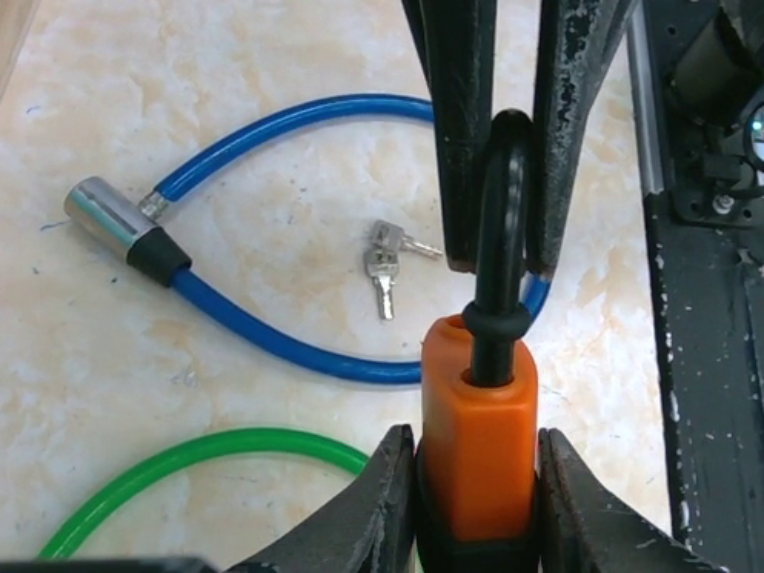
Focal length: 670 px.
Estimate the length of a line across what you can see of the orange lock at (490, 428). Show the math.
Physical size ≈ 1.9 cm
Edge pixels: (423, 428), (535, 428)
Size in the image = 535 - 423 = 112 px
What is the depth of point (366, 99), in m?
0.390
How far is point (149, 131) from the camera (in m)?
0.358
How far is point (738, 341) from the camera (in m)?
0.427
